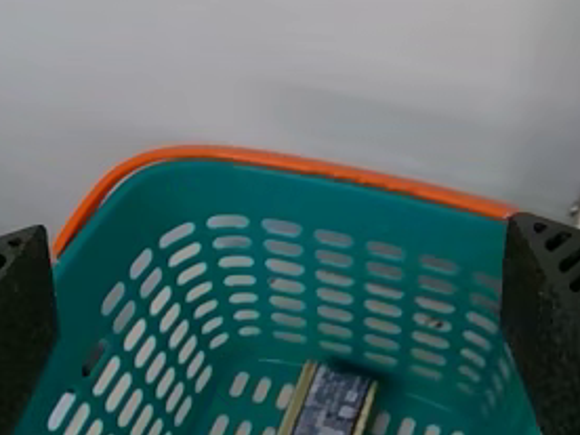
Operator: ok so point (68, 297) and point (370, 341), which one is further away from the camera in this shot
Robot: point (370, 341)
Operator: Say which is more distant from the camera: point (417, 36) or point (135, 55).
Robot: point (135, 55)
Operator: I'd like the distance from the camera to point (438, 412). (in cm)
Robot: 58.0 cm
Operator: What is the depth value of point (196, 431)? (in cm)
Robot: 59.4 cm
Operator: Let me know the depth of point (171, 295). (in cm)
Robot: 53.6 cm
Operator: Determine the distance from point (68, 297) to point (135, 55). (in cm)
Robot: 26.3 cm
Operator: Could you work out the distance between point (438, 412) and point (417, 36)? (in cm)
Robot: 26.3 cm
